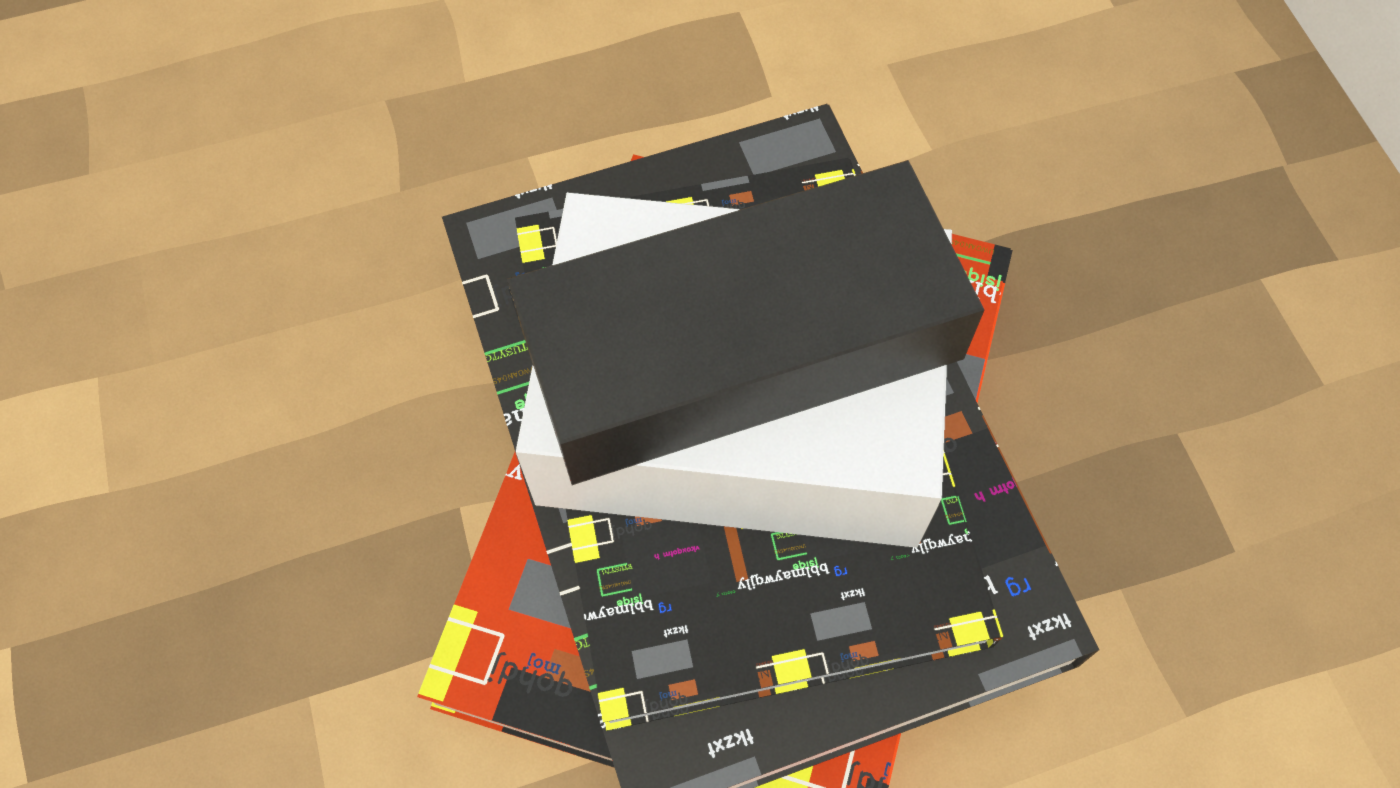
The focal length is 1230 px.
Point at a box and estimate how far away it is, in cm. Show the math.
Position in the image: (743, 319)
Endpoints: (539, 382), (953, 248)
Apparent size = √((953 − 539)² + (382 − 248)²) = 435 px
True size ≈ 12.9 cm
Depth = focal length × true size ÷ apparent size = 1230 × 12.9 ÷ 435 = 36.5 cm
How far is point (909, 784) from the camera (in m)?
0.446
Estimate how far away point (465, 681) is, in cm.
44.0
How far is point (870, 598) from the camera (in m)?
0.407
